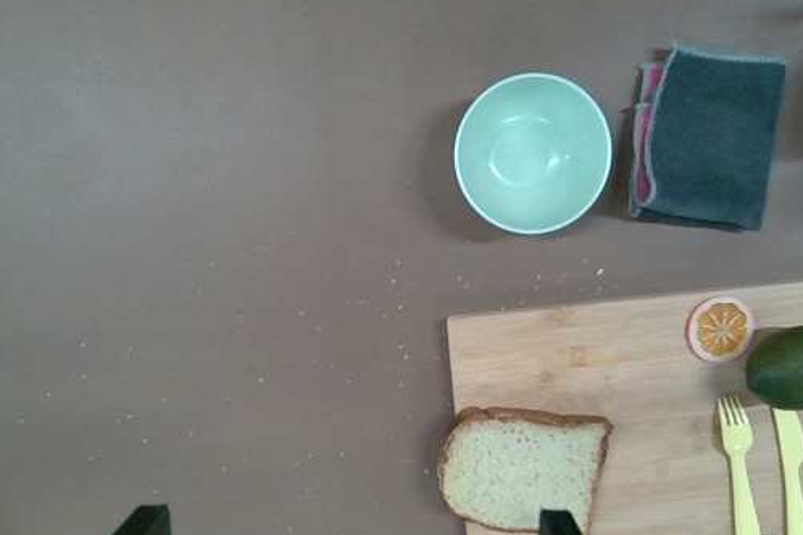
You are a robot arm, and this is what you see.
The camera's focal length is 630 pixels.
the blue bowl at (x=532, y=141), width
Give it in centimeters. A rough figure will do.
12
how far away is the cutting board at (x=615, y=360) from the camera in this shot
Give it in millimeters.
542
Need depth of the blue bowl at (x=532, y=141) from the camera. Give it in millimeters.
509
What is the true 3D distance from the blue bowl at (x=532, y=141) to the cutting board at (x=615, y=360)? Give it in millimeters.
202
